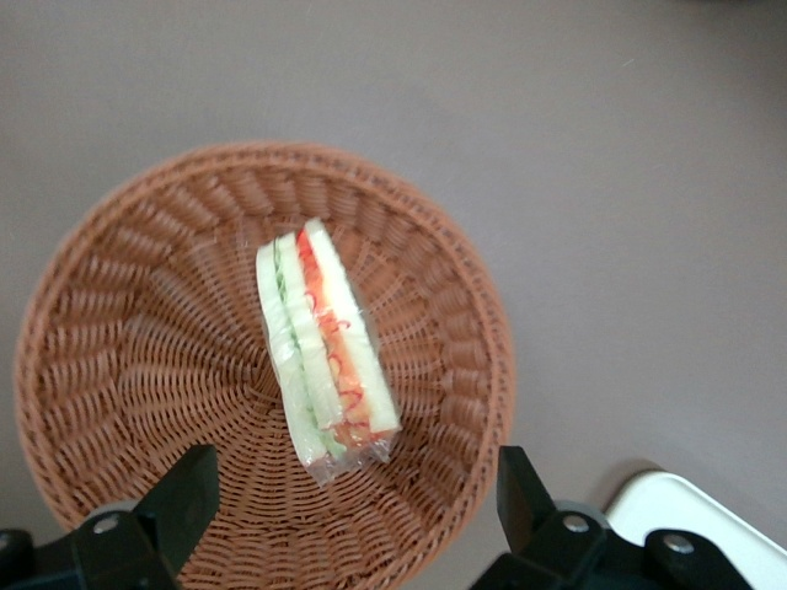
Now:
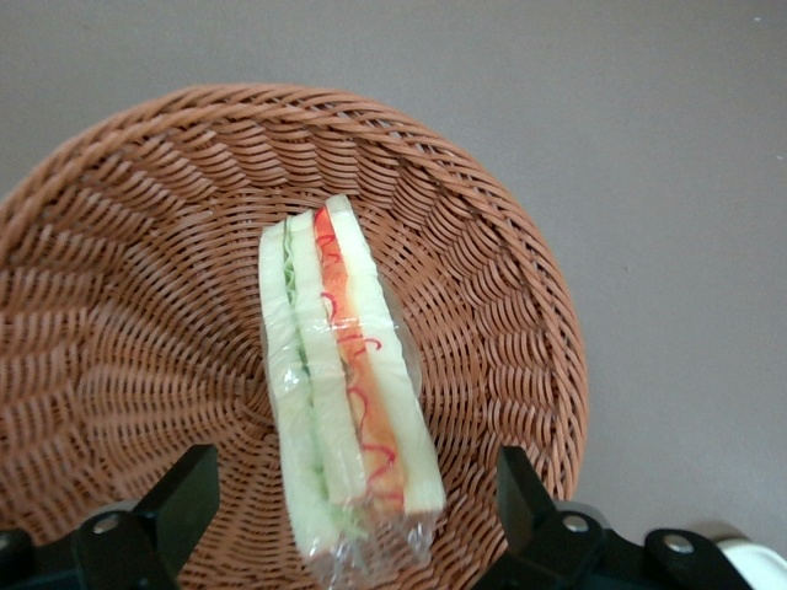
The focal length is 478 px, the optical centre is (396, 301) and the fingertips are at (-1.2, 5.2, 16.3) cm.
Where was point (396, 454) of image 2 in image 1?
[362, 394]
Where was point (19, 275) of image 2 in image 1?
[75, 297]
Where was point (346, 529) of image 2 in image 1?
[330, 444]
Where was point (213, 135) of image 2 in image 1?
[216, 181]
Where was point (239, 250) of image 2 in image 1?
[239, 266]
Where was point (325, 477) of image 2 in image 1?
[314, 413]
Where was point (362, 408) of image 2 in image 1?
[338, 367]
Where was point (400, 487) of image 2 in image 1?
[366, 415]
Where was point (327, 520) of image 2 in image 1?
[318, 440]
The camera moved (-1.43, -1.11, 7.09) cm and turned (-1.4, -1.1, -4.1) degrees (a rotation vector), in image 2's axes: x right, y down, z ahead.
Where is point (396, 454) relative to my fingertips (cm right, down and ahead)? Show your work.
Match in image 1: (362, 394)
Lens distortion: small
Corrected for the turn = (362, 394) rotated by (1.4, 1.1, 4.1) degrees = (365, 380)
Parallax in y = 380 - 454 = -74 px
Pixels from centre = 380 - 301 = 79 px
Depth = (focal length × move down - pixels from centre × move ahead) / parallax = (478 × (-1.11) - 79 × 7.09) / (-74) = (-530.58 - 560.11) / (-74) = -1090.69 / (-74) = 14.7 cm
Right of the camera = (x - centre x) × depth / focal length = (396 - 396) × 14.7 / 478 = 0.0 cm
Down from the camera = (y - centre y) × depth / focal length = (454 - 301) × 14.7 / 478 = 4.7 cm
From the fingertips = (right, down, depth) - fingertips = (0.0, 4.7, 14.7) - (-1.2, 5.2, 16.3) = (1.2, -0.5, -1.6) cm
Between the fingers? yes
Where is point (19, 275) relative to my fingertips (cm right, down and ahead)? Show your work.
Match in image 1: (75, 297)
Lens distortion: small
Corrected for the turn = (75, 297) rotated by (1.4, 1.1, 4.1) degrees = (89, 263)
Parallax in x = 89 - 19 = 70 px
Pixels from centre = 89 - 396 = -307 px
Depth = (focal length × move right - pixels from centre × move ahead) / parallax = (478 × (-1.43) - (-307) × 7.09) / 70 = (-683.54 - (-2176.63)) / 70 = 1493.09 / 70 = 21.3 cm
Right of the camera ≈ -17.0 cm
Down from the camera ≈ -1.2 cm
From the fingertips = (right, down, depth) - fingertips = (-17.0, -1.2, 21.3) - (-1.2, 5.2, 16.3) = (-15.8, -6.4, 5.0) cm
Between the fingers? no
